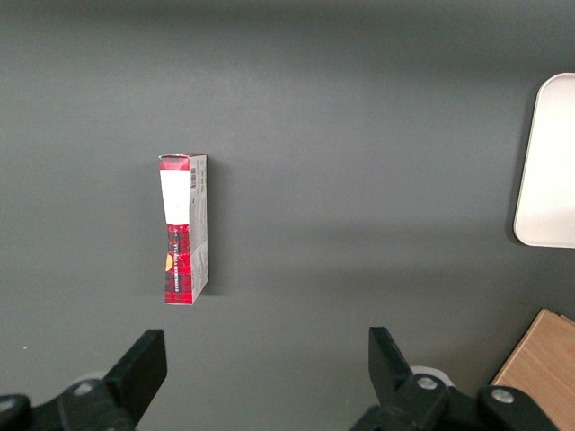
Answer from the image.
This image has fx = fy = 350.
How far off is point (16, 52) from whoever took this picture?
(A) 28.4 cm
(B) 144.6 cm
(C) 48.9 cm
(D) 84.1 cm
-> C
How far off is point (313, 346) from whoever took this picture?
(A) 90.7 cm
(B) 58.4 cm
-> B
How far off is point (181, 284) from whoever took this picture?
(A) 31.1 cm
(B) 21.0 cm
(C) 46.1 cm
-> C
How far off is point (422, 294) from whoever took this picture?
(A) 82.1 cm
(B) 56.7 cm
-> B
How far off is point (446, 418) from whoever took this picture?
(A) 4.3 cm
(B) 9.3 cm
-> B
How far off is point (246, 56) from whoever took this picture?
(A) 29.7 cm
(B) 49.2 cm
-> B
